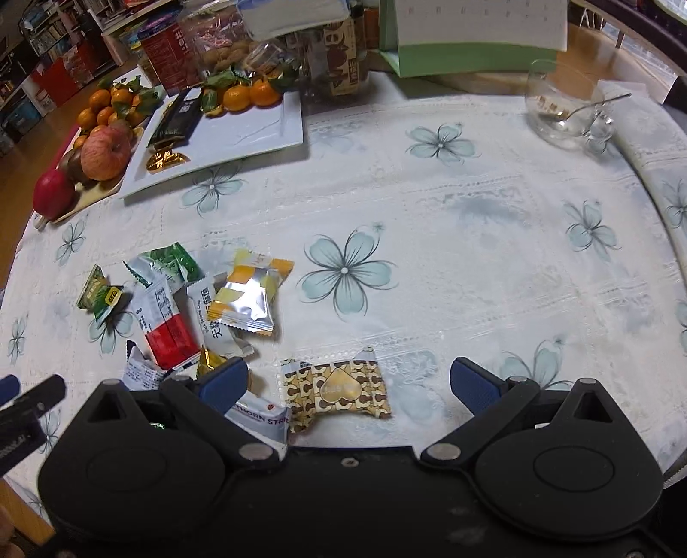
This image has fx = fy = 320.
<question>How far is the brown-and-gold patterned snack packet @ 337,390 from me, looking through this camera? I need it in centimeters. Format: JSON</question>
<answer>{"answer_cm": 20}</answer>
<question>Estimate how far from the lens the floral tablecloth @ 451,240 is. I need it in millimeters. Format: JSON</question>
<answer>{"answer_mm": 261}</answer>
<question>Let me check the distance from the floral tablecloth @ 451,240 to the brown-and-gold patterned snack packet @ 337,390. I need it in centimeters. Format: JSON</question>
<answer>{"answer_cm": 15}</answer>
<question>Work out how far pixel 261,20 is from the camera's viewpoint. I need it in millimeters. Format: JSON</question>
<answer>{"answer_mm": 219}</answer>
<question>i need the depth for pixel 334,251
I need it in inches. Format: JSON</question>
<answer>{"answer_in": 11}</answer>
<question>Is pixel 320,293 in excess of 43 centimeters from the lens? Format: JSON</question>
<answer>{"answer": false}</answer>
